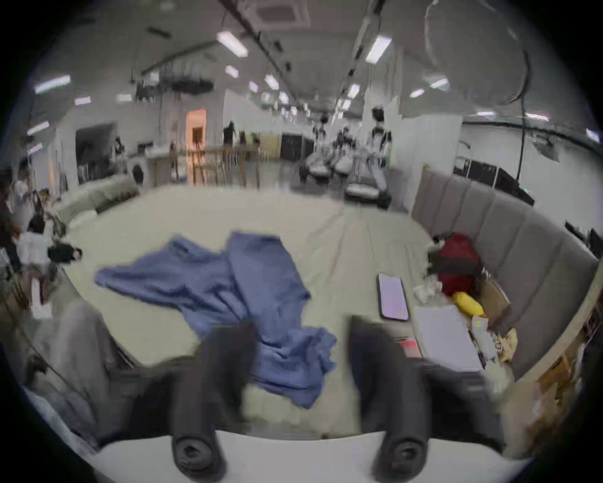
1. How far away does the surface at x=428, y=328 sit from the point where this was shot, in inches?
The camera is 12.6 in from the surface at x=428, y=328.
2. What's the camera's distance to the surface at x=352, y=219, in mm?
It's 880 mm away.
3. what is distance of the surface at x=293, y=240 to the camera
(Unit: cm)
Maybe 62.4 cm.
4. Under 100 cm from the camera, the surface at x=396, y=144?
no
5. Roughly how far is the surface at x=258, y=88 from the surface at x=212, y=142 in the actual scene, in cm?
approx 337.2 cm
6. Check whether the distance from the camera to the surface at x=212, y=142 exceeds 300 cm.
yes
